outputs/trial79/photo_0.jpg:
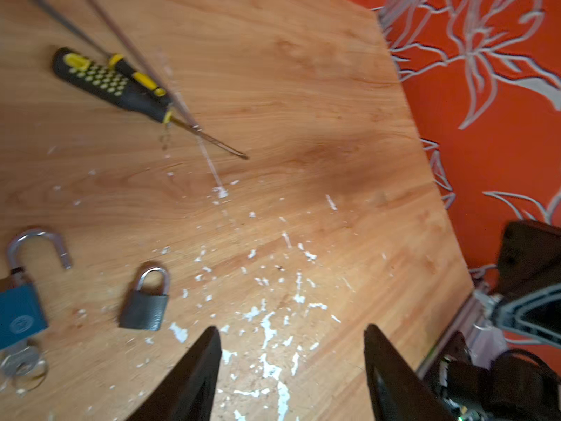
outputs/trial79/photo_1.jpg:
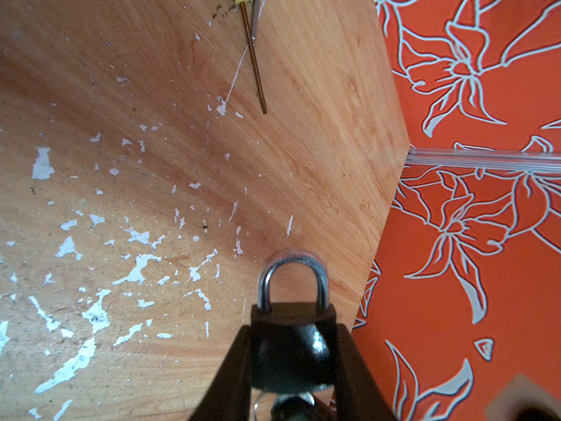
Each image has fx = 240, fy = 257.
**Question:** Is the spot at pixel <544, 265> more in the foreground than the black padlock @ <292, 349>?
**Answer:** No.

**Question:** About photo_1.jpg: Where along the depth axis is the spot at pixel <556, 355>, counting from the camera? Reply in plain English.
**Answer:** Somewhere near 436 mm.

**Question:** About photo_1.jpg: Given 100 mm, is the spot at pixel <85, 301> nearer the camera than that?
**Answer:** No.

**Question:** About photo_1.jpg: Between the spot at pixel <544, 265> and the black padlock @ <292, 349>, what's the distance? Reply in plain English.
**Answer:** Best guess: 703 mm.

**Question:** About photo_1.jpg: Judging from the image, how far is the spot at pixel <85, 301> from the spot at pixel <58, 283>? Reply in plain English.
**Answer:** It's about 22 mm.

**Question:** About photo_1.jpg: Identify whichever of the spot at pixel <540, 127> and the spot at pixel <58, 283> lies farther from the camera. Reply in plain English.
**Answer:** Looks like the spot at pixel <540, 127>.

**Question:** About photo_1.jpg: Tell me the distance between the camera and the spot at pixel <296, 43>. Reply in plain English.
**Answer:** About 294 mm.

